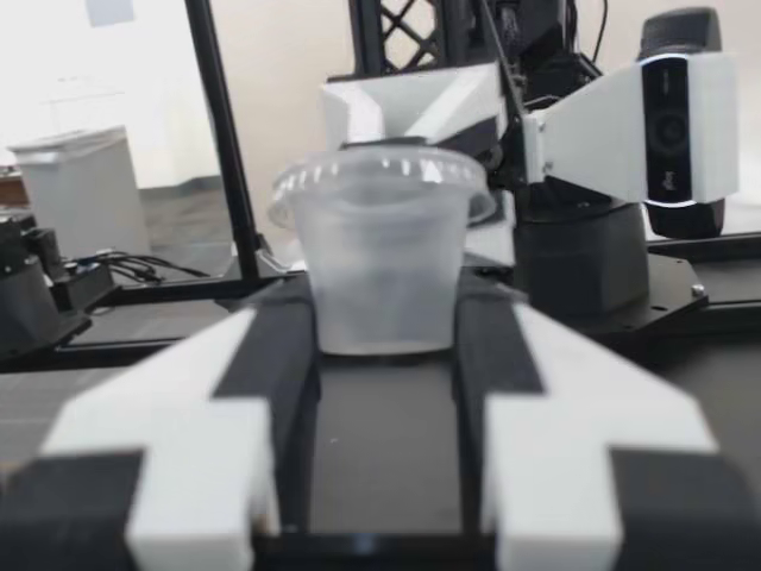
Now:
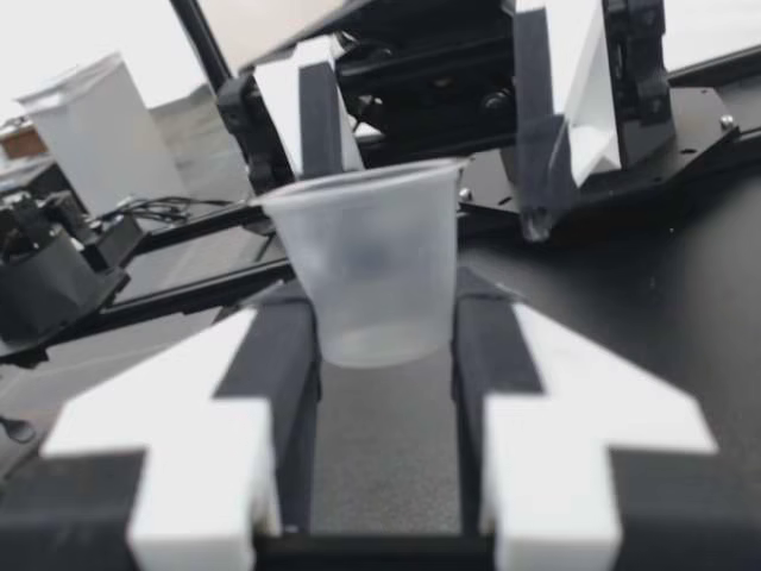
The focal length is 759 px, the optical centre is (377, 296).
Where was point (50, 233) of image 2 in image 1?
[25, 261]
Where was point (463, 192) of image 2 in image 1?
hidden
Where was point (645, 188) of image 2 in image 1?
[616, 332]
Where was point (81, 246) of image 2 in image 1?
[51, 283]
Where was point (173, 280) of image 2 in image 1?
[134, 335]
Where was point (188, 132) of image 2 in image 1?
[170, 218]
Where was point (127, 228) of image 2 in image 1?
[100, 277]
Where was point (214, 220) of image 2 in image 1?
[188, 288]
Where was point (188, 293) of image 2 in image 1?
[149, 348]
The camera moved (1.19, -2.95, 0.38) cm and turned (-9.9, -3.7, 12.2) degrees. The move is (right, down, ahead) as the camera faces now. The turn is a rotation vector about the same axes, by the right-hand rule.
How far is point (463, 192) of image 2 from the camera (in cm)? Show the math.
In image 1: hidden, so can't triangulate
Depth by eye ≈ 57.9 cm
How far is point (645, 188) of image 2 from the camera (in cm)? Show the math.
In image 1: (616, 332)
Lens distortion: small
Without the rotation = (616, 332) rotated by (9.9, 3.7, -12.2) degrees = (662, 142)
Disparity in y = 142 - 188 = -46 px
Pixels from centre = 142 - 296 = -154 px
Depth = (focal length * move down - pixels from centre * move ahead) / disparity = (759 * (-2.95) - (-154) * 0.38) / (-46) = (-2239.05 - (-58.52)) / (-46) = -2180.53 / (-46) = 47.4 cm
